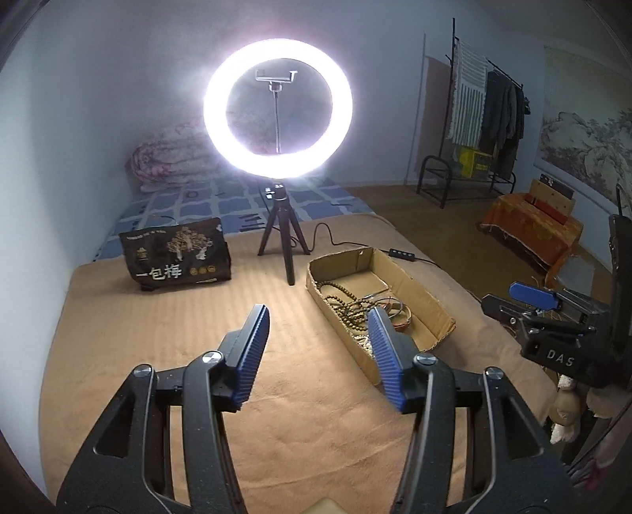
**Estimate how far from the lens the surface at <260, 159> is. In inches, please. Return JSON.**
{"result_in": 16.1}

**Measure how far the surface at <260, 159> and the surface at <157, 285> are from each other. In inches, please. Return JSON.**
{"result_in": 13.6}

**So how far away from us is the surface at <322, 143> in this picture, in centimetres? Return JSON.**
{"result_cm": 41.6}

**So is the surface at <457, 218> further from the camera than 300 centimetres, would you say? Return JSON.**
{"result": false}

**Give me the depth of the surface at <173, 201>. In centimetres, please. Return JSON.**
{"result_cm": 88.2}

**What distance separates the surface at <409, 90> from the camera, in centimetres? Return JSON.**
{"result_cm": 170.1}

